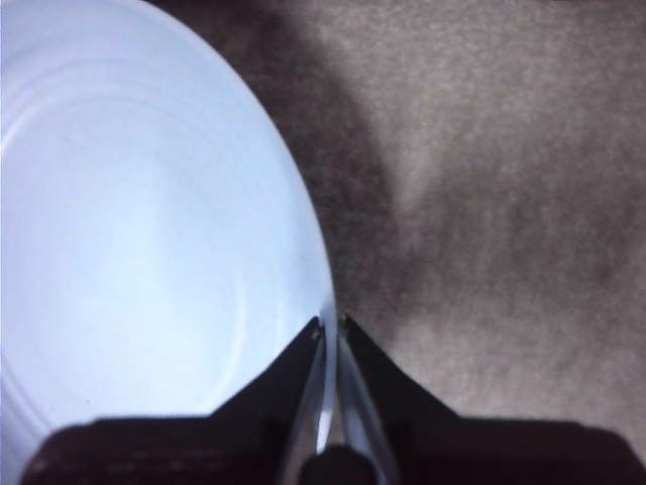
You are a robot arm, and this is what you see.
How far back from the lens is the spot at [110, 234] in millimetres? Just the number.
Answer: 167
the depth at the blue plate located at [132, 253] in millimetres? Just the number.
Answer: 166
Say whether the spot at [165, 318] sits closer to the lens than the spot at [348, 182] does. Reply YES or NO.
Answer: NO.
Camera distance of the spot at [524, 155] in millimetres? Just the number.
Answer: 124
How much distance separates the camera from the spot at [219, 151] in millimetres? Just the number.
Answer: 149
Depth reading at the spot at [159, 317] in millimetres? Just the number.
Answer: 167
Give me the depth of the spot at [533, 36]. (Unit: millimetres) Just the number.
Answer: 120
